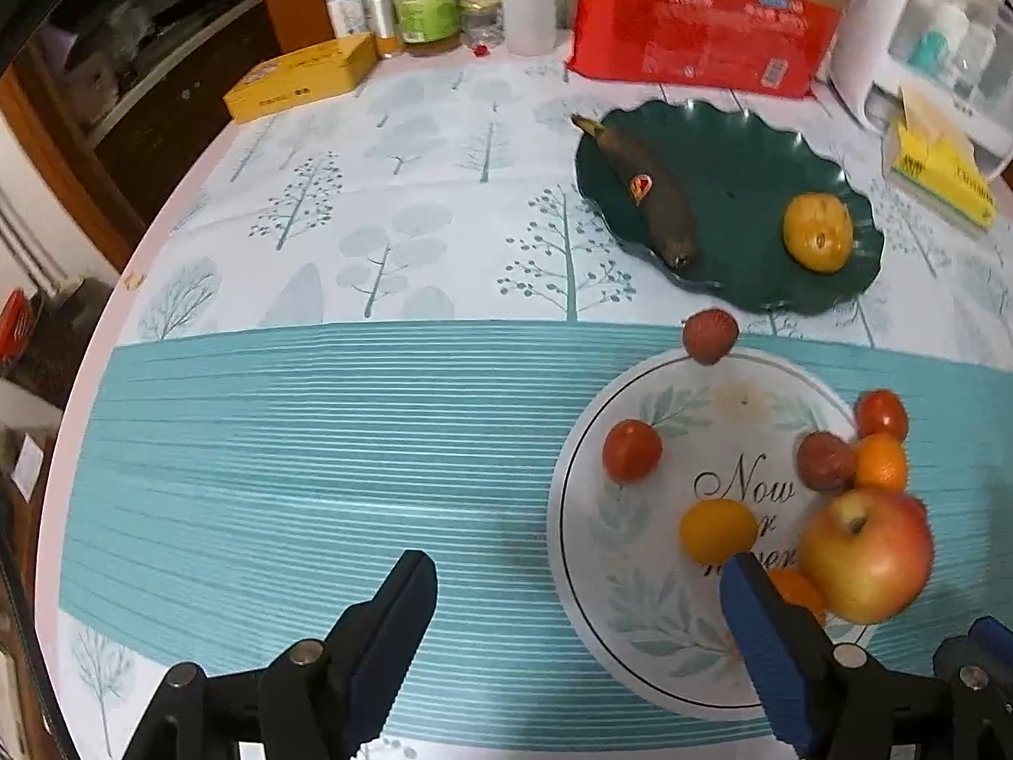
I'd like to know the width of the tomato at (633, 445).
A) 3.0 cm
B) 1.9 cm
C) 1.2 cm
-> A
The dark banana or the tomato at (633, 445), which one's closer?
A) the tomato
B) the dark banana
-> A
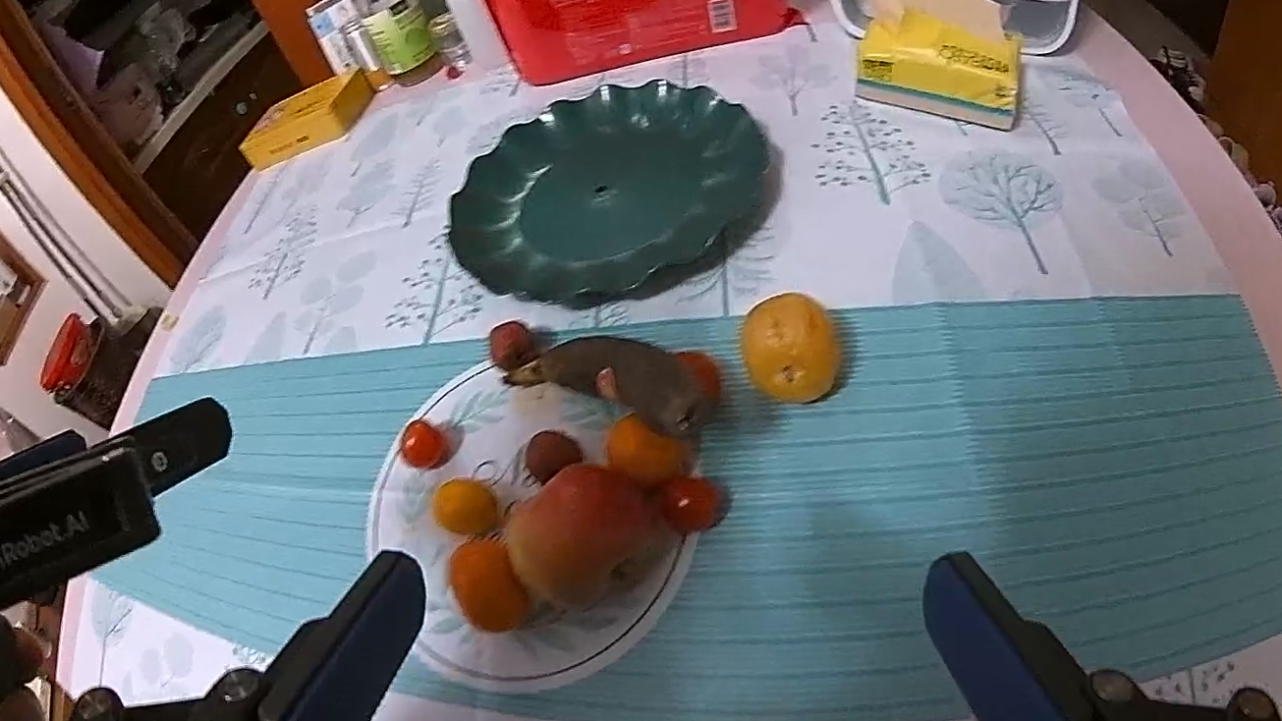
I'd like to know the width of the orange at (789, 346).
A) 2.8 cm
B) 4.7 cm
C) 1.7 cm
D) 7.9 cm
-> B
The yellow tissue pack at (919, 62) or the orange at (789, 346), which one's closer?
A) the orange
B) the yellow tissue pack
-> A
